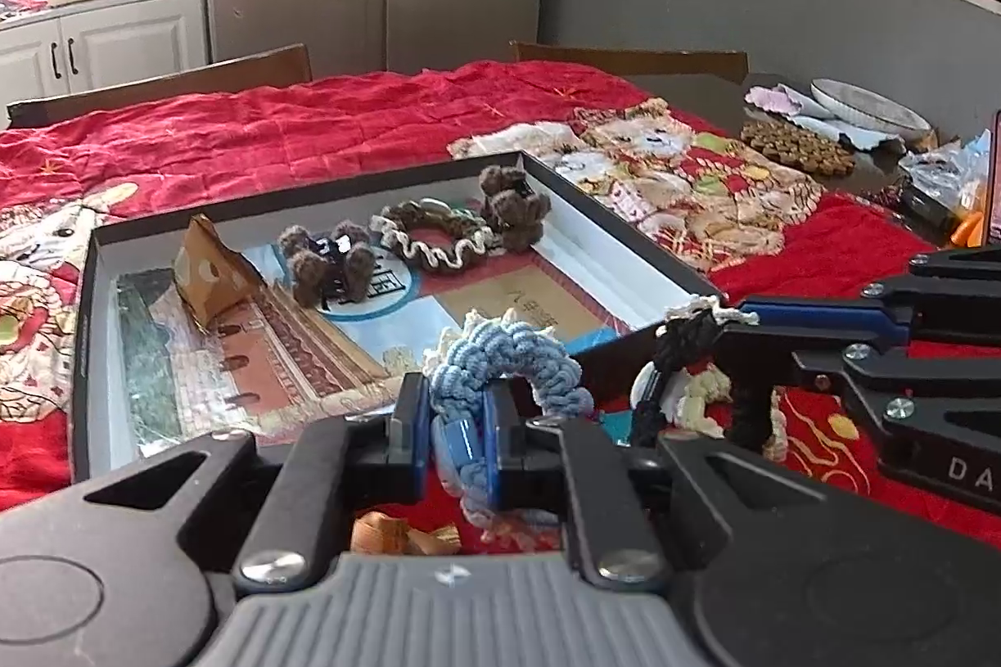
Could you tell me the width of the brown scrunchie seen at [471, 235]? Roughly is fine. 8 cm
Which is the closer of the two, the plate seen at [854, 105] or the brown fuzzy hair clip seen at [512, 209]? the brown fuzzy hair clip
